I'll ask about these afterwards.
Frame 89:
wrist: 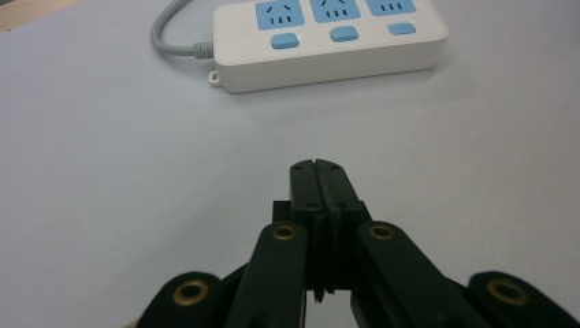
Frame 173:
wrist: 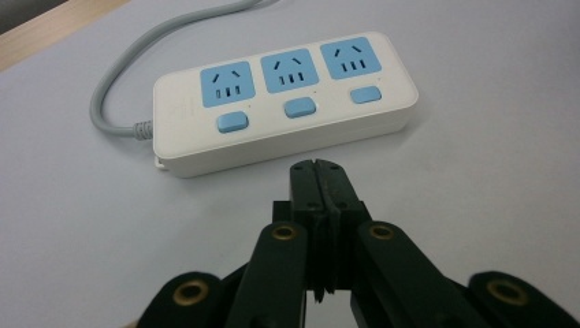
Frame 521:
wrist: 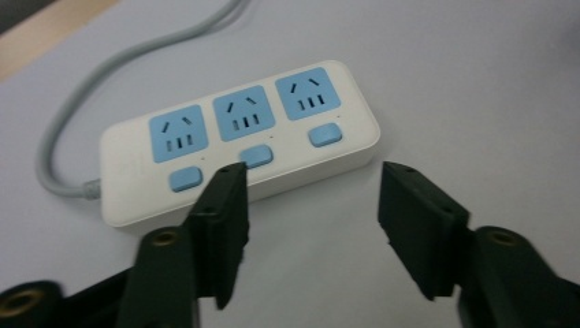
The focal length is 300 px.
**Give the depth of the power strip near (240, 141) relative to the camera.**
0.177 m

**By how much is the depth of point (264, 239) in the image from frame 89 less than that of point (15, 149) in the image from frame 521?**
0.154 m

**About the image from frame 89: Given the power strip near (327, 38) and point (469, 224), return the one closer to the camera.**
point (469, 224)

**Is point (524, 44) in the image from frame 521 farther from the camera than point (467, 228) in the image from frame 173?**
yes

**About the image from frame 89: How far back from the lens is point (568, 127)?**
0.200 m

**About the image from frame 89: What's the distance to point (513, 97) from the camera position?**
0.214 m

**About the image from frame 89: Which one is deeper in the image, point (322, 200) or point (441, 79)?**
point (441, 79)

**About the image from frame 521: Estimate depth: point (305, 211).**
0.187 m

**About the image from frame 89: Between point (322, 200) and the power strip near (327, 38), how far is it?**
0.157 m

